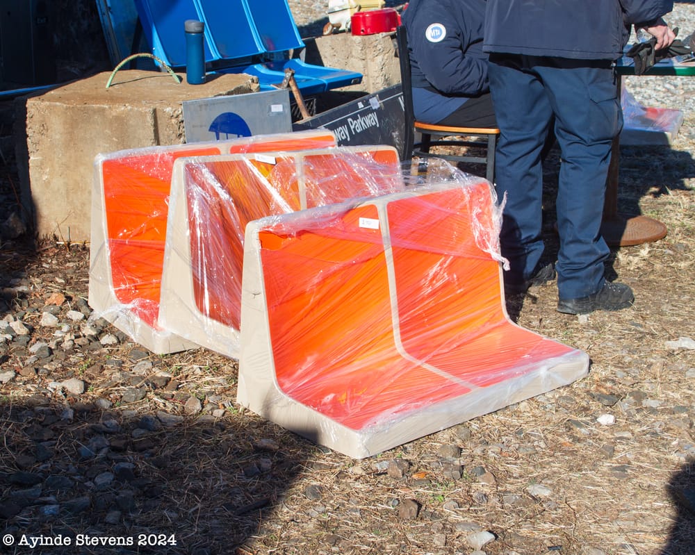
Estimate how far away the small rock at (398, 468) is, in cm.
254.1
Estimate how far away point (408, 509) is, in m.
2.34
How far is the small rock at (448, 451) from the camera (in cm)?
264.6
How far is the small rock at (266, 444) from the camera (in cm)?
266.2
